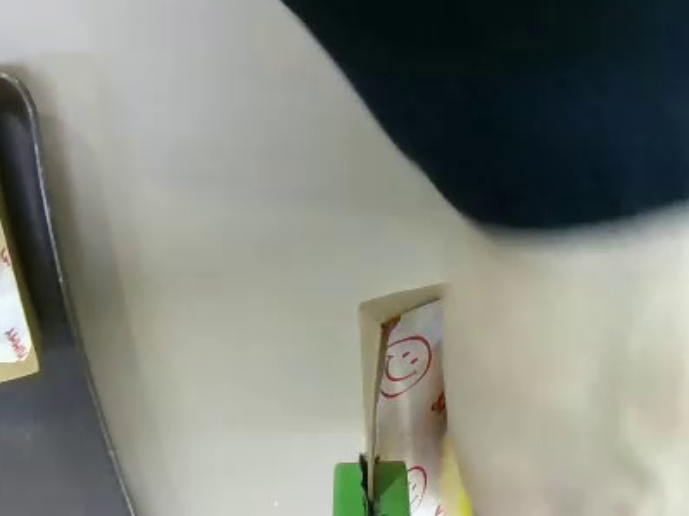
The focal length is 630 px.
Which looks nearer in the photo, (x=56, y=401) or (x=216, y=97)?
(x=216, y=97)

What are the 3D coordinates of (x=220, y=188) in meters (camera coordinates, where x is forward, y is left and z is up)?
(0.307, 0.062, 0.035)

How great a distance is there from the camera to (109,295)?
0.319m

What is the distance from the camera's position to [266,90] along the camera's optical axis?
0.297 metres

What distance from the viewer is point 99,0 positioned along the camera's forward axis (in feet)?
0.921

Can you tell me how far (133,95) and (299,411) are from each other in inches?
7.48

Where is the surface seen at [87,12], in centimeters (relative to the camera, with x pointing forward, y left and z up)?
(28.2, 13.0, 12.5)

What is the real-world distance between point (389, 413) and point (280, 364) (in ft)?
0.595

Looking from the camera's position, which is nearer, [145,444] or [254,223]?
[254,223]

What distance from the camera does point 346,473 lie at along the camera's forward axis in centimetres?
13.2

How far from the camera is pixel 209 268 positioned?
0.318 meters

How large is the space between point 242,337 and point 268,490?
0.099m

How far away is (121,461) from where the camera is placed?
34.5 cm

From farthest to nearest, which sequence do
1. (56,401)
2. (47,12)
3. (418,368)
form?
1. (56,401)
2. (47,12)
3. (418,368)

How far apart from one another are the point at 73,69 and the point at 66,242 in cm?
9.0

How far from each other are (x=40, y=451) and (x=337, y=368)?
18.9cm

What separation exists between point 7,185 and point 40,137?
32 millimetres

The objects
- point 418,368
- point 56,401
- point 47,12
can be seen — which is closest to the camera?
point 418,368

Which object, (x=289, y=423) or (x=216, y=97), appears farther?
(x=289, y=423)

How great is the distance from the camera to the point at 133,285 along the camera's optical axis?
12.52 inches

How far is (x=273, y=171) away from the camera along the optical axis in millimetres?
307

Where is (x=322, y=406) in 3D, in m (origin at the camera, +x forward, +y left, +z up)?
(0.339, 0.013, -0.082)

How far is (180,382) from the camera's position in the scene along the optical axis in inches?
13.10
